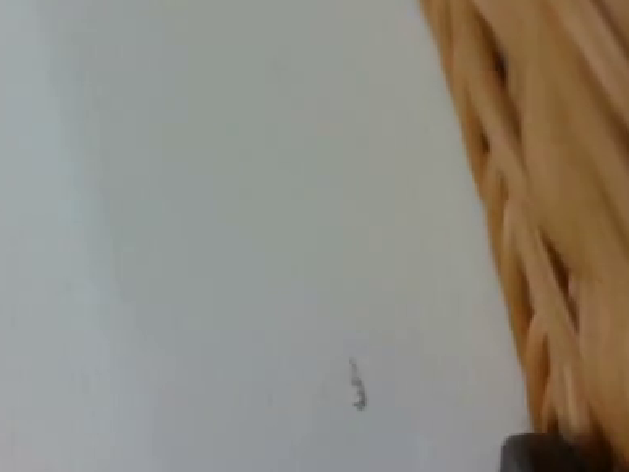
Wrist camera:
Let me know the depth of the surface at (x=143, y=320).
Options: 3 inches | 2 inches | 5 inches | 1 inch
5 inches
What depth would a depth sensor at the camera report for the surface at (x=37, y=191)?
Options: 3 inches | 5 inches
5 inches
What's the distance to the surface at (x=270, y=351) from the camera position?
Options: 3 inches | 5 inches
5 inches
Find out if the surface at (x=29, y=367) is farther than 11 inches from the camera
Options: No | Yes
No
